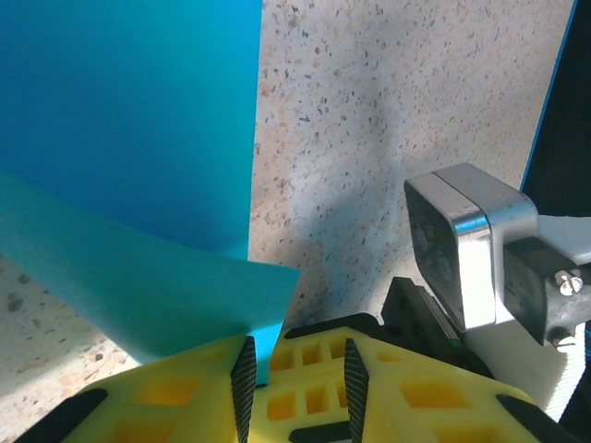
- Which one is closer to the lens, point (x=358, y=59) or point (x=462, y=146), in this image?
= point (x=358, y=59)
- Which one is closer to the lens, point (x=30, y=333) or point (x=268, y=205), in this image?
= point (x=30, y=333)
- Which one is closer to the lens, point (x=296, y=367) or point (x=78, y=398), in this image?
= point (x=78, y=398)
